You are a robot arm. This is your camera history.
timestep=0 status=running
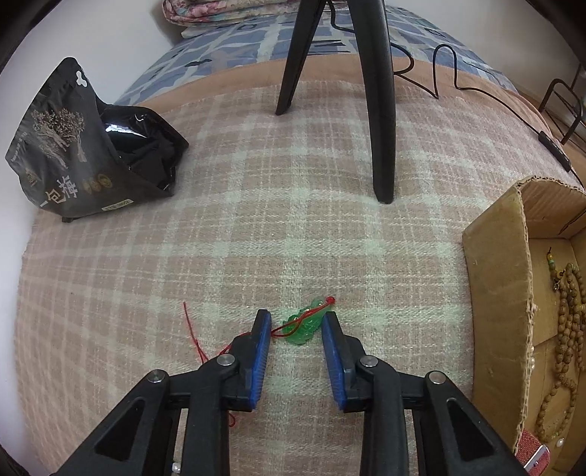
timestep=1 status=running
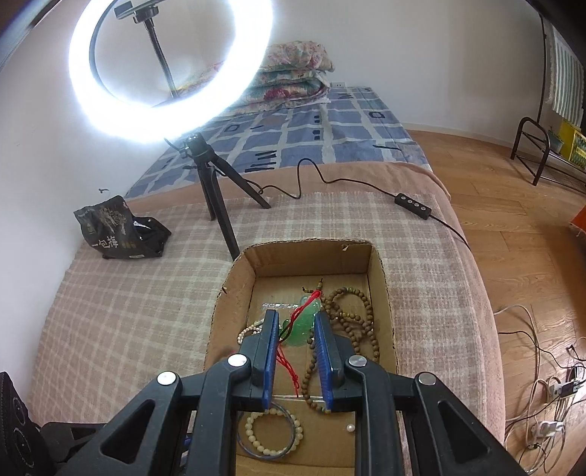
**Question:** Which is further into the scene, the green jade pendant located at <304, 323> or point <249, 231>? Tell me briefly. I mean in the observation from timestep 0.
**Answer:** That would be point <249, 231>.

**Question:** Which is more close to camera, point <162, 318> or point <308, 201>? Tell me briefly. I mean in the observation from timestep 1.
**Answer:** Looks like point <162, 318>.

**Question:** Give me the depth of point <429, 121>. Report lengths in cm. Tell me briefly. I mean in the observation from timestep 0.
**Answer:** Roughly 17.4 cm from the viewpoint.

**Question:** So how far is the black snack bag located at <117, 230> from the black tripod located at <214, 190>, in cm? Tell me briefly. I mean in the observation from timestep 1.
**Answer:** Just about 25.1 cm.

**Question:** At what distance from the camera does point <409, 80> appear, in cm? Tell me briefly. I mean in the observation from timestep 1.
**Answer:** Depth: 110.0 cm.

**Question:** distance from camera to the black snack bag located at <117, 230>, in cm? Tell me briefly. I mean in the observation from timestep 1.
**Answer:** Its depth is about 37.1 cm.

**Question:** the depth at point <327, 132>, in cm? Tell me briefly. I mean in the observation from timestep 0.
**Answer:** Estimated at 17.8 cm.

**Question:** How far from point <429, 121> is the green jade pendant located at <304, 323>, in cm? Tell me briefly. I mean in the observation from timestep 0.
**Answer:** Close to 21.0 cm.

